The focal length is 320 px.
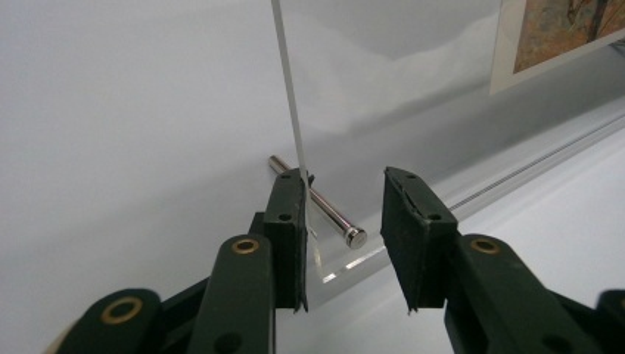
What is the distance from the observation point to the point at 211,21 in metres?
0.22

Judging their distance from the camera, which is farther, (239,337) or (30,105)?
(30,105)

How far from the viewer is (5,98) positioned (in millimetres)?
164

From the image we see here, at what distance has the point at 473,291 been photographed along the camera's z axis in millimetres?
60

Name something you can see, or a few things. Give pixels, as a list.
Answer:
- metal pin (325, 211)

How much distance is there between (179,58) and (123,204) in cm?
10.3

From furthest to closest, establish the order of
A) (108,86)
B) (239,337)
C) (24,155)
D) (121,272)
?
(108,86), (24,155), (121,272), (239,337)

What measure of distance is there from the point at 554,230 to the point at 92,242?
0.709 feet

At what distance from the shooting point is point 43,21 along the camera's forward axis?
20.1cm

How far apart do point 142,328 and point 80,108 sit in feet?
0.53

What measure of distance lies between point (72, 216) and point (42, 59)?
0.363 ft

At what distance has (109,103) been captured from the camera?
0.559ft

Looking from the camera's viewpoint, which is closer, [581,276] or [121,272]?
[121,272]

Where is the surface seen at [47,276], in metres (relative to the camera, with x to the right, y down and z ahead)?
(-0.101, 0.038, 0.120)

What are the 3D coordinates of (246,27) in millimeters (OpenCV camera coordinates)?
(-46, -106, 225)

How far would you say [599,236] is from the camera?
6.38 inches

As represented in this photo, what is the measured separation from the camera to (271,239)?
75 millimetres

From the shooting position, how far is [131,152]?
0.510 ft
